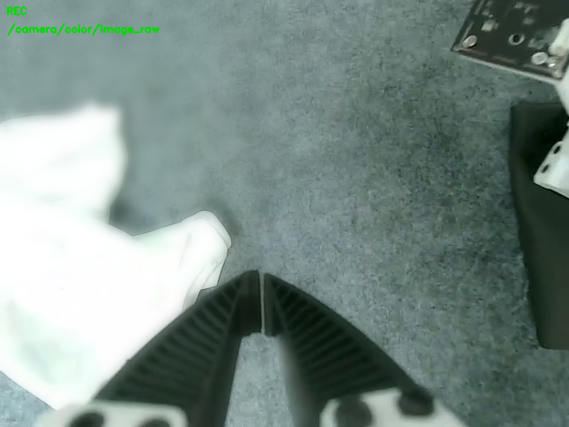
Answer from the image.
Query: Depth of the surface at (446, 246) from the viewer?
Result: Around 0.274 m.
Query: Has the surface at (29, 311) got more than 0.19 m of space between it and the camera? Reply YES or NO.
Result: YES
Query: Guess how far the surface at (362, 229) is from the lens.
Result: Roughly 0.283 m from the viewpoint.
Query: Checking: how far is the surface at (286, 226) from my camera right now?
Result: The surface at (286, 226) sits about 0.292 m away.
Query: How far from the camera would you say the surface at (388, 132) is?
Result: It's about 0.284 m away.
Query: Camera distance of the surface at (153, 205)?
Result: 0.310 m.
